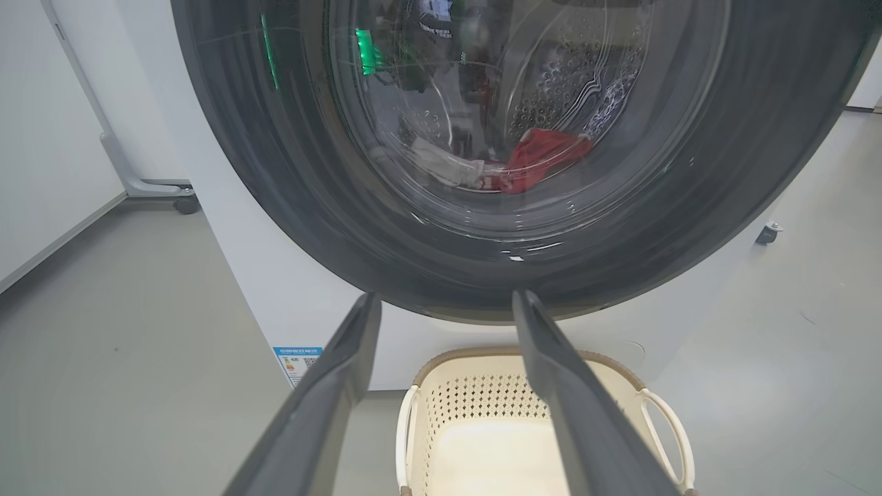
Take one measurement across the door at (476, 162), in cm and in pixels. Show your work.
Physical span ~ 41.9 cm
Edge pixels: (230, 162), (806, 162)
Span in the image = 806 - 230 = 576 px
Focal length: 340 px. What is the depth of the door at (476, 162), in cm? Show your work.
Depth = focal length * physical span / span in the image = 340 * 41.9 / 576 = 24.7 cm
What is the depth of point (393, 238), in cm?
29.5
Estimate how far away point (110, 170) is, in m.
0.761
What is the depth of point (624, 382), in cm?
38.2
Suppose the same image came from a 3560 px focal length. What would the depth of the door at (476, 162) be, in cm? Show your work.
Depth = focal length * physical span / span in the image = 3560 * 41.9 / 576 = 259.0 cm
